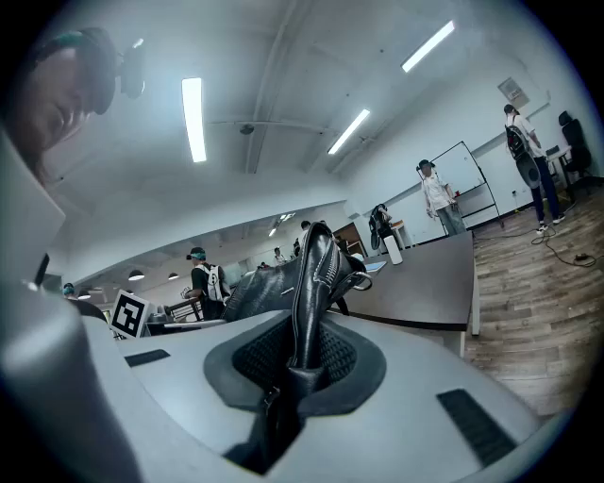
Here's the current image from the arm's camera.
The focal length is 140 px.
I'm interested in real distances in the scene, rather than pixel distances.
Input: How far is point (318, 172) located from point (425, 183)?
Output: about 10.3ft
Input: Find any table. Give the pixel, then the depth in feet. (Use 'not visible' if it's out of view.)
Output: (424, 273), 1.6ft
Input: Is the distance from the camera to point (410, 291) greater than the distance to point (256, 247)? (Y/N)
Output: N
